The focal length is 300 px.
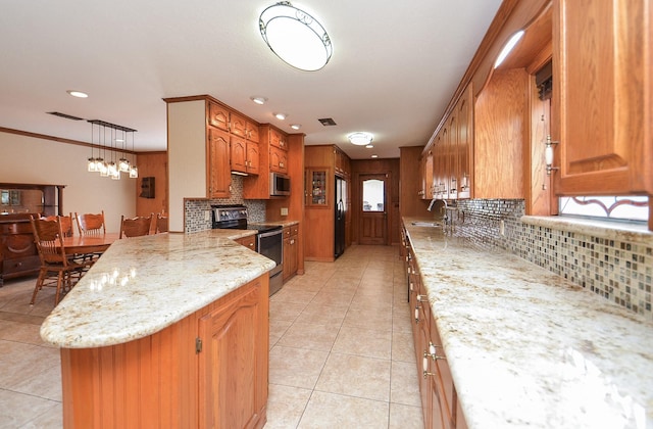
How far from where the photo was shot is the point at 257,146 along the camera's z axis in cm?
432

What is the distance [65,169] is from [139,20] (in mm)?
5425

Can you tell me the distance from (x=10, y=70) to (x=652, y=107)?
159 inches

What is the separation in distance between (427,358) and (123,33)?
2611mm

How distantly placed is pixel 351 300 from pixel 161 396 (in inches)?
113

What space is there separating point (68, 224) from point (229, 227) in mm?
2579

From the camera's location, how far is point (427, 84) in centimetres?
283

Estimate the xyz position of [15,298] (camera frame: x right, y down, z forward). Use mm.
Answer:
(-3846, 1042, 3699)

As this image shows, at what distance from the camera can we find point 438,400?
3.38 ft

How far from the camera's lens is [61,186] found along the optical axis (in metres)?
5.34

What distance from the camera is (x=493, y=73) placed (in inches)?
70.9

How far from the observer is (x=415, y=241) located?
267 centimetres

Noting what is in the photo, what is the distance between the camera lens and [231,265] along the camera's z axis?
1631mm

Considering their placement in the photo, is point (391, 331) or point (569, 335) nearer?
point (569, 335)

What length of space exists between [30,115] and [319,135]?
400 cm

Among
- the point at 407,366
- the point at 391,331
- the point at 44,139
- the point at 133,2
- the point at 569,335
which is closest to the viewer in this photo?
the point at 569,335

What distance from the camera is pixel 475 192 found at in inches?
76.4

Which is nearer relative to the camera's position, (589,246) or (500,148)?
(589,246)

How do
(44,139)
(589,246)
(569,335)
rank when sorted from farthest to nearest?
(44,139) → (589,246) → (569,335)

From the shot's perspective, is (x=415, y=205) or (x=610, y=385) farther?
(x=415, y=205)

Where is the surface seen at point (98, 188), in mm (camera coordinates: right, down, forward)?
(-4841, -552, 6344)

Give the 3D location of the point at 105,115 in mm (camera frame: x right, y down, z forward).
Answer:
(-2955, -1317, 3998)

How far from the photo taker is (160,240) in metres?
2.70
